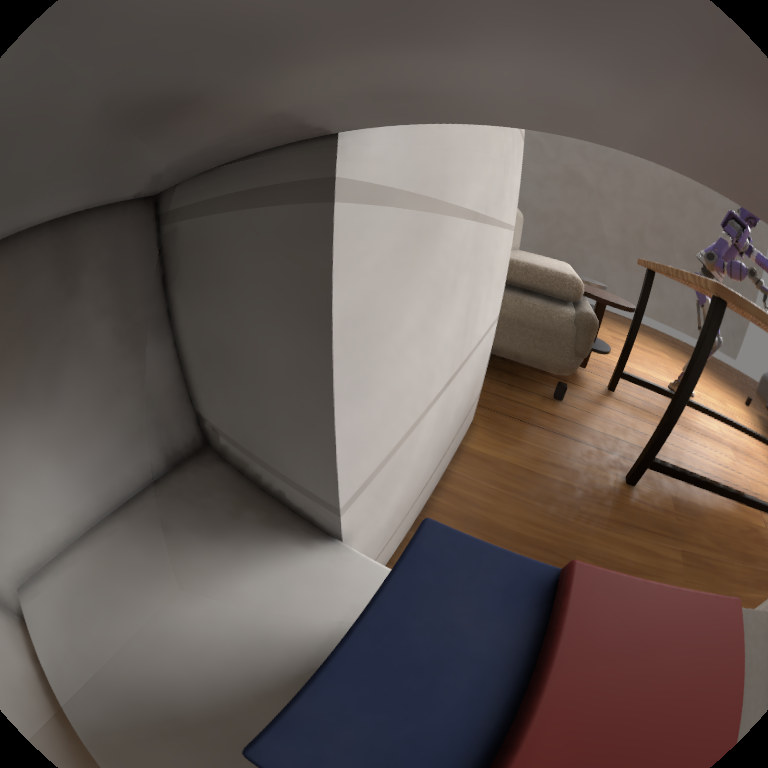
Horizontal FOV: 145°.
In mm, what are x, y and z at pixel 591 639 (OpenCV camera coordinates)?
(76, 94, 64)

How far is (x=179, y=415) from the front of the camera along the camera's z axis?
0.368 m

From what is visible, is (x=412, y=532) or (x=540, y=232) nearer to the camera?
(x=412, y=532)

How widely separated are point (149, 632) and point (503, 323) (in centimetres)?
134.6

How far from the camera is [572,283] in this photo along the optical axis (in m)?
1.074

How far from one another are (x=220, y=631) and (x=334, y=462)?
223mm

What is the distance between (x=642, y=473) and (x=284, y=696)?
3.784 feet

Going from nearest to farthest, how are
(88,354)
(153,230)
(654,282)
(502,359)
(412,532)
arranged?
(88,354) → (153,230) → (412,532) → (502,359) → (654,282)

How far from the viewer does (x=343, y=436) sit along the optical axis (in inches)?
9.55

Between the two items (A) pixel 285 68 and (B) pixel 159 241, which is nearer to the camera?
(A) pixel 285 68

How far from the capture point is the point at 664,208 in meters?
2.667

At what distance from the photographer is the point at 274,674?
175mm

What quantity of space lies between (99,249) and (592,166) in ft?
18.211

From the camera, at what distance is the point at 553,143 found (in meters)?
3.175

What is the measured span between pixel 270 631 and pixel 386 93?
38.7cm

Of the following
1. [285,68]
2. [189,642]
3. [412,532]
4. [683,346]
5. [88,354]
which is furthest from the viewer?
[683,346]

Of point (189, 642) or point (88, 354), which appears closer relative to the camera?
point (189, 642)

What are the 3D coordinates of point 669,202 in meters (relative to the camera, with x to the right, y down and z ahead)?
(4.402, -2.799, 2.565)

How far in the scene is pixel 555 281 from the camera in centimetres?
110.9

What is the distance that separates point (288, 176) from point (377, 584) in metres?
0.366

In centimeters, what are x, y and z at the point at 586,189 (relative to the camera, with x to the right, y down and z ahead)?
(314.1, -301.7, 328.6)

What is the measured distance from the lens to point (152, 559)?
246 millimetres

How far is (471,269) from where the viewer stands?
0.434m
